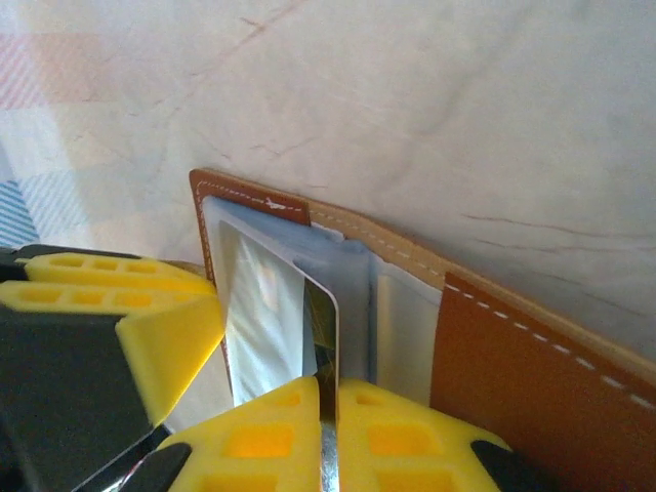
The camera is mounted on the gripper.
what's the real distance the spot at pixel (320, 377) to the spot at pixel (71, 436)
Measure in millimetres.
Approx. 73 mm
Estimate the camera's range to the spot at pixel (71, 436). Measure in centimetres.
Approx. 11.0 cm
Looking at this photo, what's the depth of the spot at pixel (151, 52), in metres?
Approx. 0.134 m
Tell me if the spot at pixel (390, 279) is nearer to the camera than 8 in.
Yep
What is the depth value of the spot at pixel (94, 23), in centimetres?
Approx. 15.9 cm
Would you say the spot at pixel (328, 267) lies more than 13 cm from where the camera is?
Nope
